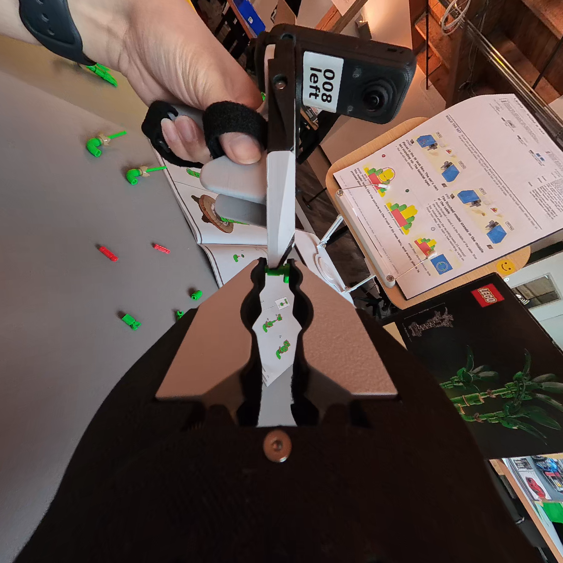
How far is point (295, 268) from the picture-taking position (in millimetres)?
122

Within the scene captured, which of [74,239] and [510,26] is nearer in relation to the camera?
[74,239]

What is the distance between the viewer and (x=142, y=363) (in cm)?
7.3

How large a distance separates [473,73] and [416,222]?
21.320 feet

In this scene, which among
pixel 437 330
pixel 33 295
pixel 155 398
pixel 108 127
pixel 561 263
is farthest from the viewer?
pixel 561 263

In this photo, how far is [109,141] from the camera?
0.893ft

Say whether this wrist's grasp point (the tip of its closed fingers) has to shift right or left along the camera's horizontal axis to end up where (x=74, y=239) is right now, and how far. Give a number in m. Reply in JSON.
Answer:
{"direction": "left", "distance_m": 0.169}

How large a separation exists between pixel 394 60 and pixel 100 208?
0.882 ft

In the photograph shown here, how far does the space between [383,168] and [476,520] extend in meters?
0.523

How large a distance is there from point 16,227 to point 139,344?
12.0 centimetres

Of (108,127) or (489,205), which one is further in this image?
(489,205)

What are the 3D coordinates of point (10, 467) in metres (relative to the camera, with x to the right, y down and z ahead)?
(-0.138, 0.095, 0.120)

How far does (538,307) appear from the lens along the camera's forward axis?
3.291 metres

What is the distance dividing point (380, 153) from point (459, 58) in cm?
571.6

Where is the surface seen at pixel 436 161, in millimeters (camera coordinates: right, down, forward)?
(286, -223, 437)

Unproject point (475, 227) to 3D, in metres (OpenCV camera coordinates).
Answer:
(0.334, -0.094, 0.406)

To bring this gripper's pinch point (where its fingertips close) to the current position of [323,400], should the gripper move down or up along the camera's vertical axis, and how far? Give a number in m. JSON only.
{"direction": "down", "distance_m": 0.049}

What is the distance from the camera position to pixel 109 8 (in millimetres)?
139

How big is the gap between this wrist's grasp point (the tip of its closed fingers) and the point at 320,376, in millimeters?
95

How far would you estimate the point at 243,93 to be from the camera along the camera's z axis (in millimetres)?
164

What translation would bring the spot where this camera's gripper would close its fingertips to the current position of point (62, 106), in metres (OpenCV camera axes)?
(-0.228, -0.170, 0.094)

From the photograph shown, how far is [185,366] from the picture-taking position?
0.071 meters

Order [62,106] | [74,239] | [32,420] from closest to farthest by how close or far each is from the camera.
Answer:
[32,420], [74,239], [62,106]

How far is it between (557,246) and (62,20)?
4.967 m

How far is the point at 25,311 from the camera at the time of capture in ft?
0.498

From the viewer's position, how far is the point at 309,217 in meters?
3.242

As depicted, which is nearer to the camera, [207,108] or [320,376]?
[320,376]
